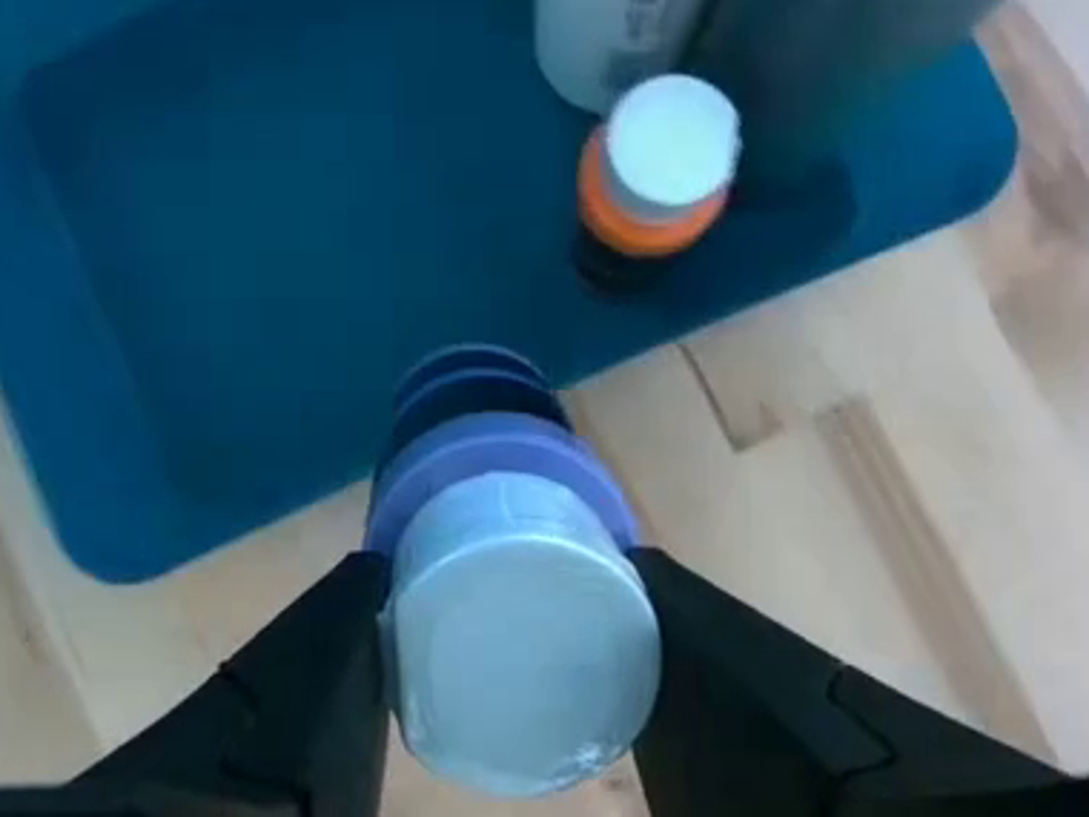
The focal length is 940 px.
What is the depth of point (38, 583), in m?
0.31
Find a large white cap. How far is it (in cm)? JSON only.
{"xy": [525, 637], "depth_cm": 8.7}
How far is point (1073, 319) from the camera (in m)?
0.28
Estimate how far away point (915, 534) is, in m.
0.28
